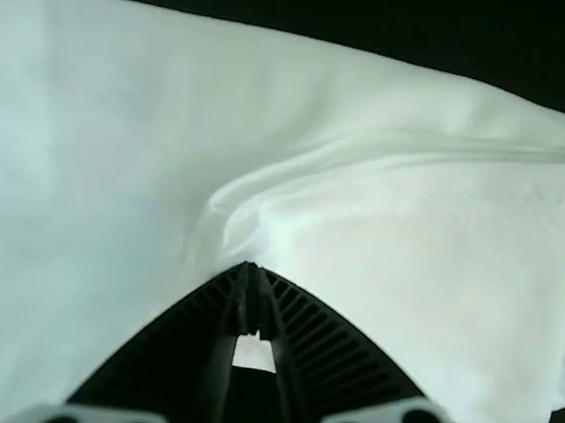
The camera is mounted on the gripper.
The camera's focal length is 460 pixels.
Q1. pixel (11, 126) vs pixel (129, 392), which is further away
A1. Pixel (11, 126) is the more distant one.

Q2. How much distance separates the camera from pixel (73, 347)?
A2. The camera is 16.9 centimeters from pixel (73, 347).

Q3. Is pixel (65, 291) nearer to the camera than pixel (1, 3), or the other way round?
A3. Pixel (1, 3) is in front.

Q4. Roughly how far is pixel (73, 347) from pixel (397, 391) in the actual scene?
A4. Estimated: 12.8 centimeters.

